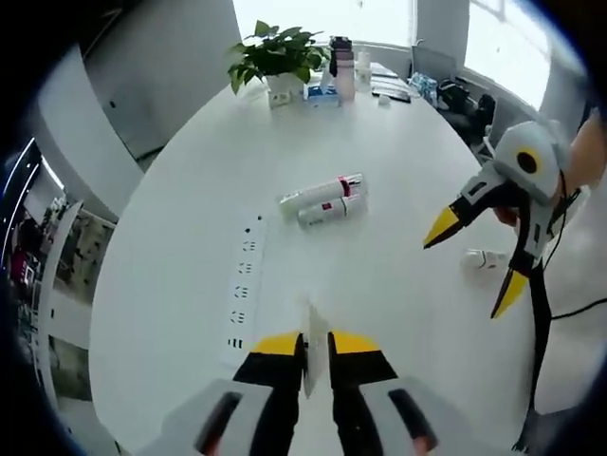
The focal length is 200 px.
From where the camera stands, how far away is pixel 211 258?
1.108ft

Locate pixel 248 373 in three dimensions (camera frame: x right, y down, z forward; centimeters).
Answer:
(-2.4, 5.1, 6.2)

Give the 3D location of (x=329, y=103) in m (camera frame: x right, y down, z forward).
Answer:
(0.057, -0.472, 0.569)

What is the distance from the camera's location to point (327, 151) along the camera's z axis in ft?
1.475

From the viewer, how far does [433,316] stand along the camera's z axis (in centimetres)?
25.0

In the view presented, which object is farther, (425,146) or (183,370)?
(425,146)

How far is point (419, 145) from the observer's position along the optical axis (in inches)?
17.54

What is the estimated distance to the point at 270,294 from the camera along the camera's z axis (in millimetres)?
297

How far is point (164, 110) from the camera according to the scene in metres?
1.590

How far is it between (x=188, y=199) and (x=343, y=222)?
0.385m

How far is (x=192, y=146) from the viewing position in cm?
57.2

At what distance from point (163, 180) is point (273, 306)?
1.827ft

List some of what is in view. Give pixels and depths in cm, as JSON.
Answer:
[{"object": "white table", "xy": [172, 237], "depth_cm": 37.5}]

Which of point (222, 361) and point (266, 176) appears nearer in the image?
point (222, 361)

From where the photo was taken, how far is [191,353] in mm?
253

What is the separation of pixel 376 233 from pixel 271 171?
26.8 centimetres

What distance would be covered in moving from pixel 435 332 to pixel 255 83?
4.547 ft

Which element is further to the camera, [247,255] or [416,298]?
[247,255]
